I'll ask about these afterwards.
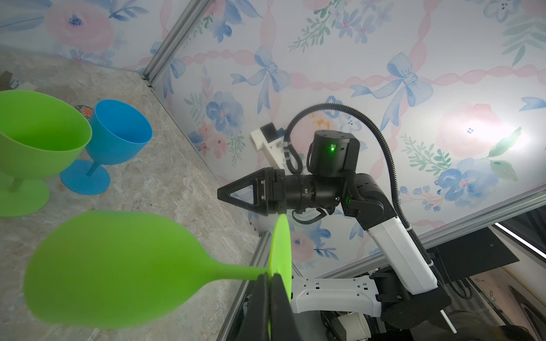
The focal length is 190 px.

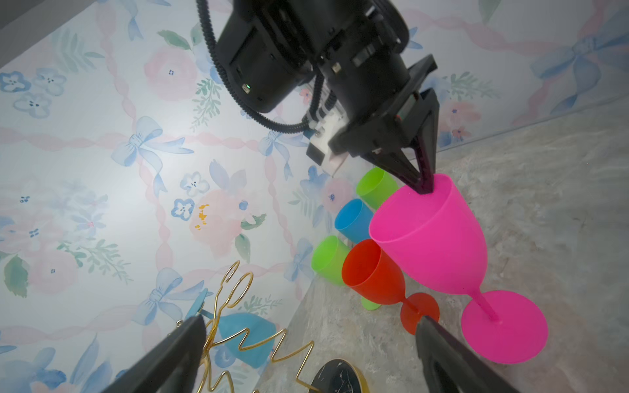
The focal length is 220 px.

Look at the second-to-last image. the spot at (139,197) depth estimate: 0.446 metres
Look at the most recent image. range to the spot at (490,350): 0.221 metres
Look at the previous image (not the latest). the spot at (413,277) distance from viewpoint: 0.334 metres
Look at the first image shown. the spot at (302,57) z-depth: 0.591 metres
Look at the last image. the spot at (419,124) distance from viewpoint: 0.165 metres
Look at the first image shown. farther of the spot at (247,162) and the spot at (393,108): the spot at (247,162)
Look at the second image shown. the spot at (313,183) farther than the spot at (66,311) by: 0.300 metres
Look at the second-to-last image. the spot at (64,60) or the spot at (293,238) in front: the spot at (64,60)
